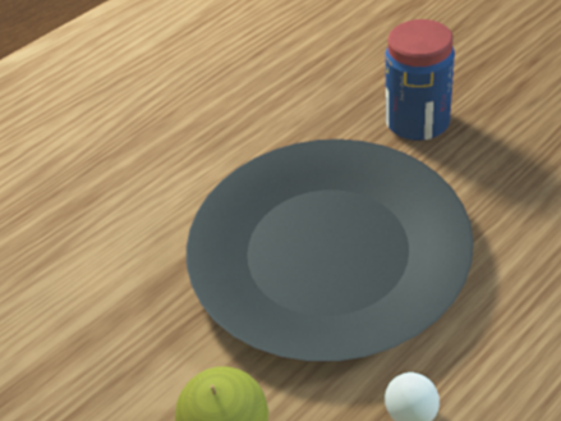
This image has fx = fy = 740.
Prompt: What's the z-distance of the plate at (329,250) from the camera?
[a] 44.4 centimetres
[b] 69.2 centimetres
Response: [b]

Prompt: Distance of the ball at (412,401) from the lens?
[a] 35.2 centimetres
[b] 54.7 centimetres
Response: [b]

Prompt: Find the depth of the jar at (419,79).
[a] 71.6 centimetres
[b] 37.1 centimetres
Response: [a]

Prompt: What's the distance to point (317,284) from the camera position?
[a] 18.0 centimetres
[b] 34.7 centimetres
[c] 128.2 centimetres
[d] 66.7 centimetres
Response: [d]

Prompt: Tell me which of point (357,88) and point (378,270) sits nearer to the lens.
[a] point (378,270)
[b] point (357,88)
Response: [a]

